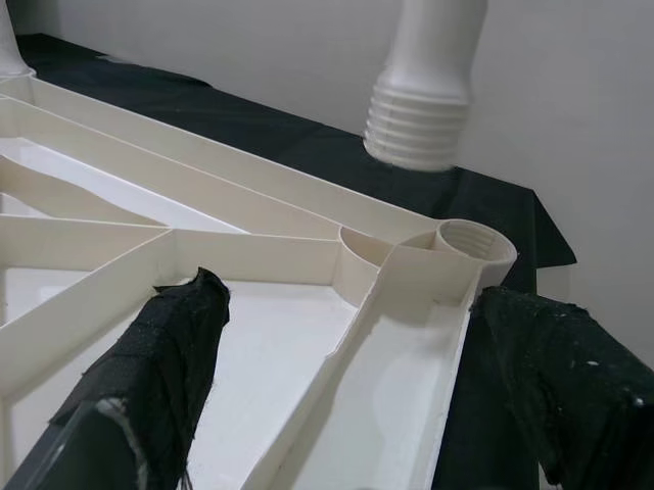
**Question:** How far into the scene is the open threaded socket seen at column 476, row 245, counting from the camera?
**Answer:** 27.9 centimetres

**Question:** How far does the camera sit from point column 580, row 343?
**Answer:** 7.0 centimetres

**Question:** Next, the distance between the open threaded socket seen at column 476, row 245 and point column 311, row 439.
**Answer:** 17.4 centimetres

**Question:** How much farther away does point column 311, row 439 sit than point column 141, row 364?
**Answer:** 10.4 centimetres

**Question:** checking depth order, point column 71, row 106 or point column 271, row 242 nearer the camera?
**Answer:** point column 271, row 242

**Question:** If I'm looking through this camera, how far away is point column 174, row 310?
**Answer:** 7.7 centimetres

